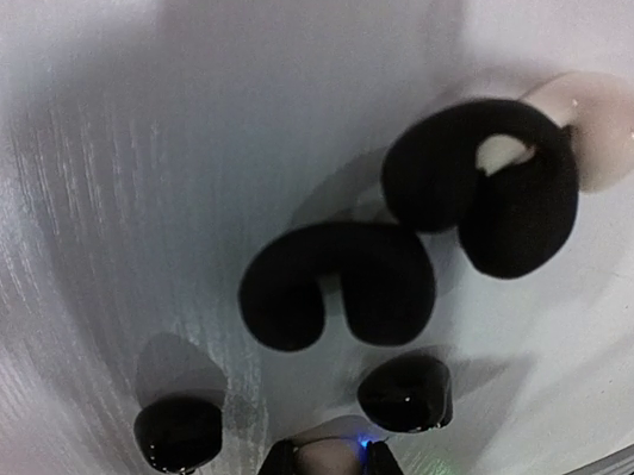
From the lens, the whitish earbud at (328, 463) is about 3.4 inches away.
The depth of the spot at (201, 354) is 2.6 inches.
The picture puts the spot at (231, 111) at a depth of 1.8 inches.
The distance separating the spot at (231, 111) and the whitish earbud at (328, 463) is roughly 3.2 inches.
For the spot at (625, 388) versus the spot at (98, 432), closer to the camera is the spot at (98, 432).
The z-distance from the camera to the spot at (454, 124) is 1.8 inches.
